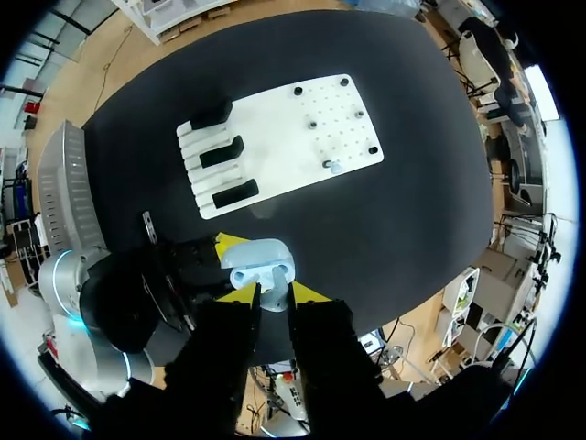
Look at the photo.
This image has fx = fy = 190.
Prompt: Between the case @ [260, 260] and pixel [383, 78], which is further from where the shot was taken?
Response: Pixel [383, 78].

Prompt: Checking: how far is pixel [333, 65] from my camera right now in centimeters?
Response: Approximately 24.7 centimetres.

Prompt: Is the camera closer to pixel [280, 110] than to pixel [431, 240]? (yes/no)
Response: Yes.

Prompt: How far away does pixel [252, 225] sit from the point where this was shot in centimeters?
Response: Approximately 28.5 centimetres.

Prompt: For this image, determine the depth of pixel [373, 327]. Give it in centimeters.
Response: Approximately 32.1 centimetres.

